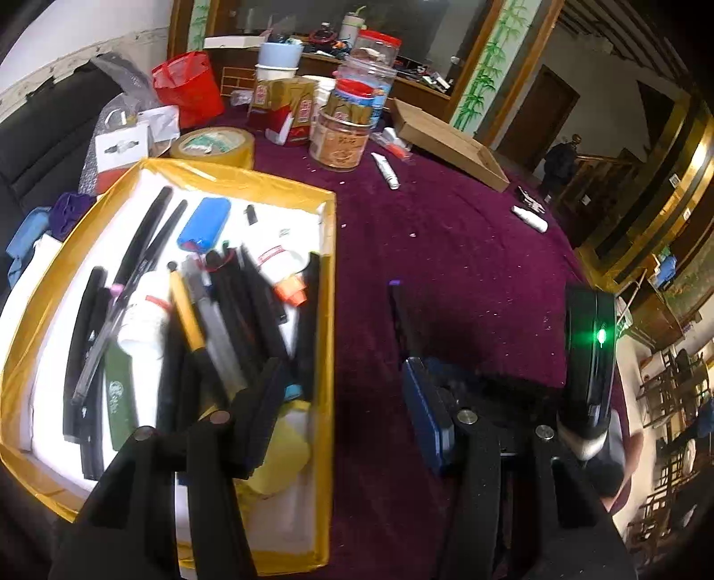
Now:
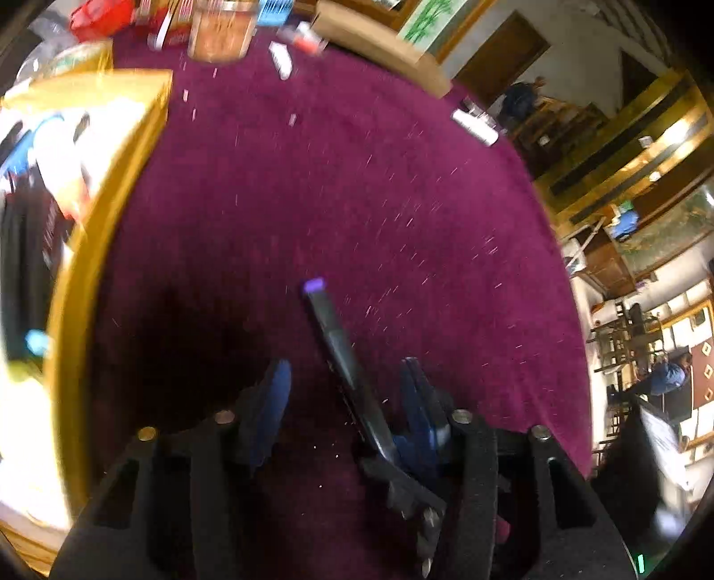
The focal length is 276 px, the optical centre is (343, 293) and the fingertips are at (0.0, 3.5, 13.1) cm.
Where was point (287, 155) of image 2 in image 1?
[417, 269]
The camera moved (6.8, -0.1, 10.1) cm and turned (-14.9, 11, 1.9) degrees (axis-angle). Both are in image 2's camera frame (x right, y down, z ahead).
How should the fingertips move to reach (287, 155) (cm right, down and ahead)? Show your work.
Same point in image 1: (417, 269)
Lens distortion: too large to triangulate
Depth ≈ 19.6 cm
Right of the camera ≈ -4.4 cm
Down from the camera ≈ -10.9 cm
Offset = (right, down, depth) - fingertips = (-4.4, -10.9, 19.6) - (0.0, 3.5, 13.1) = (-4.4, -14.4, 6.5) cm
Would closing now pinch that exact spot? no
